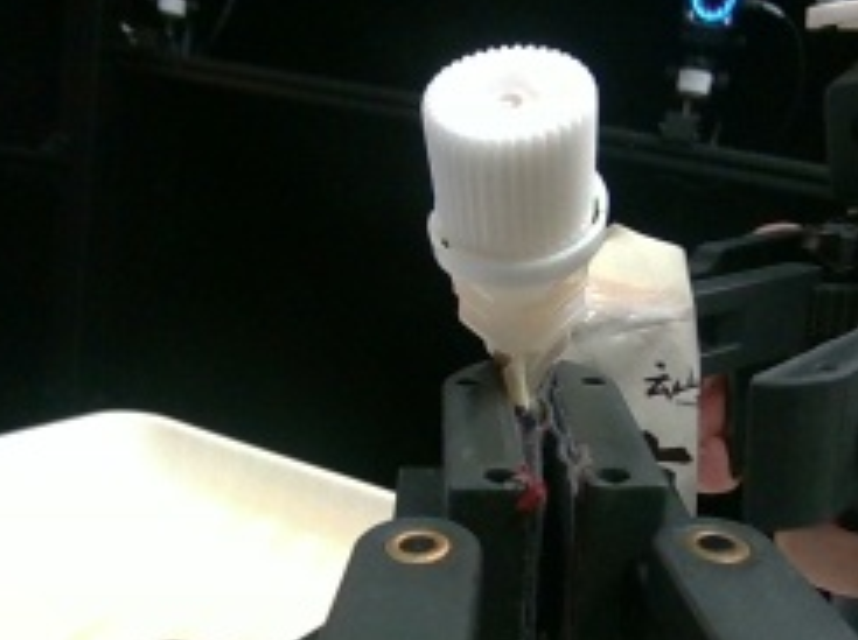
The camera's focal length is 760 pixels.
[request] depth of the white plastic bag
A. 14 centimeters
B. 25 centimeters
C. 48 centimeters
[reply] A
